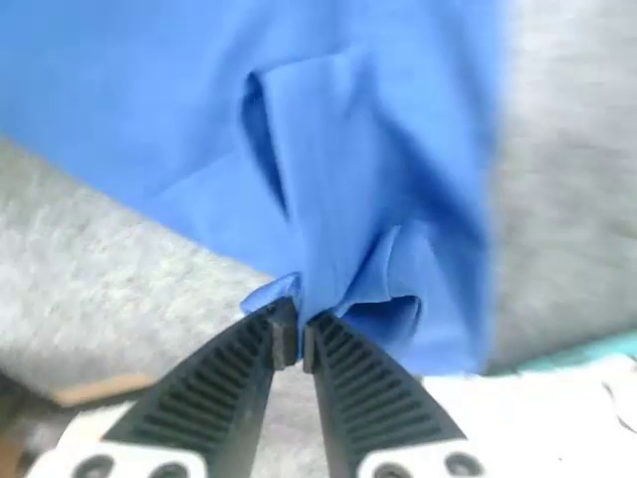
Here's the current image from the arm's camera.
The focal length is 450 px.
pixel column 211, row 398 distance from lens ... 91mm.
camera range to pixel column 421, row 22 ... 180mm.
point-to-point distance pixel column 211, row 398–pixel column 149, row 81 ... 150mm.
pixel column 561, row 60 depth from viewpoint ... 196mm.
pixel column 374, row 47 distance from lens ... 183mm.
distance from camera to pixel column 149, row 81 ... 191mm.
